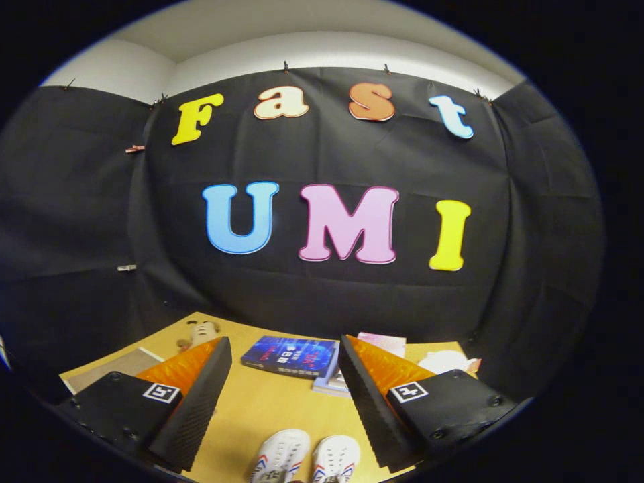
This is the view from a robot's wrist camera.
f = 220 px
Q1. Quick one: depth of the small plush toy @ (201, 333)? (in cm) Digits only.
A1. 60.2

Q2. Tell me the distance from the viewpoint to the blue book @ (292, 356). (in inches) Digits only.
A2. 21.7

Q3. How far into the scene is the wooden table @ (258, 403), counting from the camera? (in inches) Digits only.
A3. 15.1

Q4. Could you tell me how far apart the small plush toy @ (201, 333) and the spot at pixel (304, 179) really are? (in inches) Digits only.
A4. 29.7

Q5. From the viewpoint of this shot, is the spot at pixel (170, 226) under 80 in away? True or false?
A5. True.

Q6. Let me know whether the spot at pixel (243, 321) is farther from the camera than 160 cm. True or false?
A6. False.

